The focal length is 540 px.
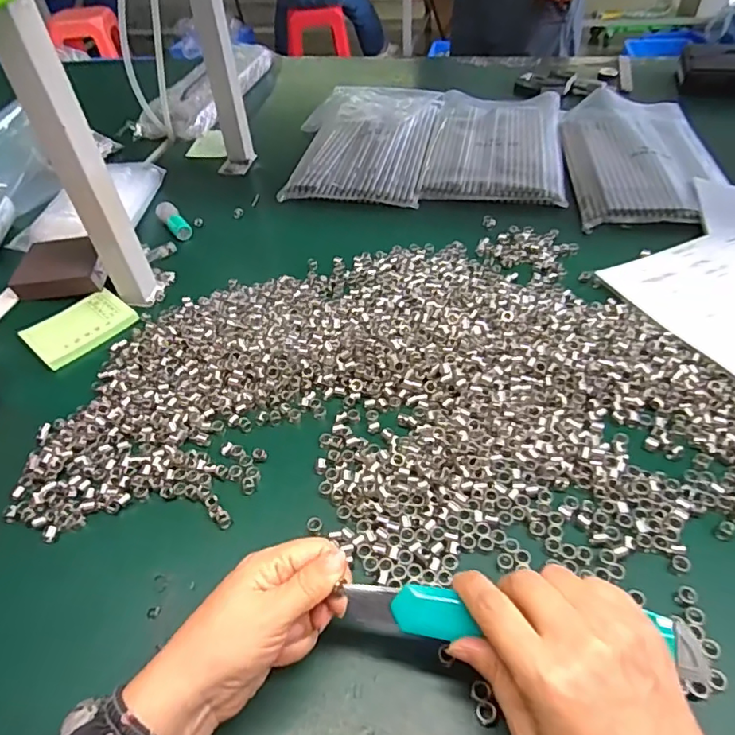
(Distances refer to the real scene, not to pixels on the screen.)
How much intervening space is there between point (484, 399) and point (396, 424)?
0.07 m

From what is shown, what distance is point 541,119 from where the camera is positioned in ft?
2.71

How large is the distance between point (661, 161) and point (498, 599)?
0.67 m

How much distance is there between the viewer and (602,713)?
216 millimetres

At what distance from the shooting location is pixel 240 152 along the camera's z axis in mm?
810

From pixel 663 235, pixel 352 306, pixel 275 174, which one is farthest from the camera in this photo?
pixel 275 174

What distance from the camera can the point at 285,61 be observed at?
3.811 feet

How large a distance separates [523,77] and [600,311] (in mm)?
667

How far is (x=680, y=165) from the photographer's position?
696 millimetres

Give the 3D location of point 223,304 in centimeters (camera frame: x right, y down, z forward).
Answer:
(-14.6, -6.4, 54.8)

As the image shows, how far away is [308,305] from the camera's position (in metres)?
0.55

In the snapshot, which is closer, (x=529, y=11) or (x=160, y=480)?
(x=160, y=480)

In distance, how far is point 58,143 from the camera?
0.45m

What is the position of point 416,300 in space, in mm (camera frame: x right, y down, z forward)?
(50, -68, 551)

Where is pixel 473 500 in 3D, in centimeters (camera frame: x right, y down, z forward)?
(7.6, 9.5, 38.5)

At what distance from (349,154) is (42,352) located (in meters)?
0.48

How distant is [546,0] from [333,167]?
3.027 feet

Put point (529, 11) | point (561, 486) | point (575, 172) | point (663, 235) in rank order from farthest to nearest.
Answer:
point (529, 11) > point (575, 172) > point (663, 235) > point (561, 486)

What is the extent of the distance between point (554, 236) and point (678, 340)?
0.20m

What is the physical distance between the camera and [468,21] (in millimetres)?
1491

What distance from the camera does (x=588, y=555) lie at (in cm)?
35.4

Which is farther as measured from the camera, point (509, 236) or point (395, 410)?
point (509, 236)

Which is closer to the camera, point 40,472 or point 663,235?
point 40,472
